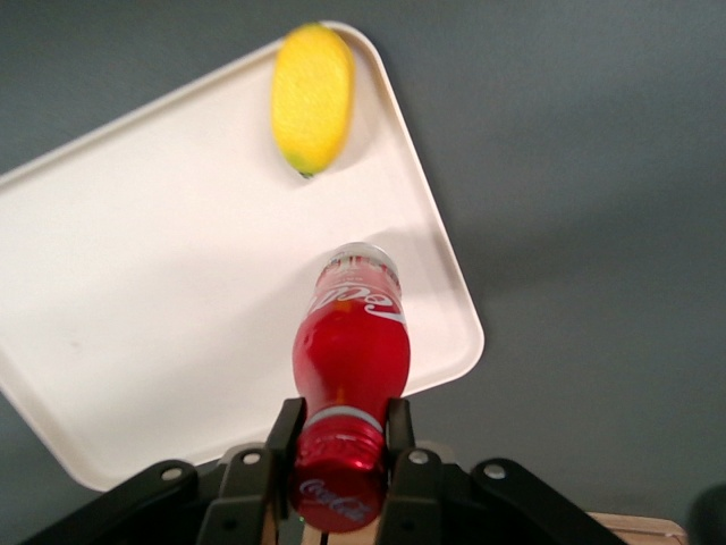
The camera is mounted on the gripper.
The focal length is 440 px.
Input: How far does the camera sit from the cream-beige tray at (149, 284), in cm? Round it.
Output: 32 cm
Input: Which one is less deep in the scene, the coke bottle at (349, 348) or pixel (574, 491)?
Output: The coke bottle at (349, 348)
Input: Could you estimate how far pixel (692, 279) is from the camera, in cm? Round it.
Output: 31 cm
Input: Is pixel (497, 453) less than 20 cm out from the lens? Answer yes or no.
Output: No
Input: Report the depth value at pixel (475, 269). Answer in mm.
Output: 314 mm
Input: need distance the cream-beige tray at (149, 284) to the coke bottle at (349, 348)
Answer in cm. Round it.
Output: 21 cm
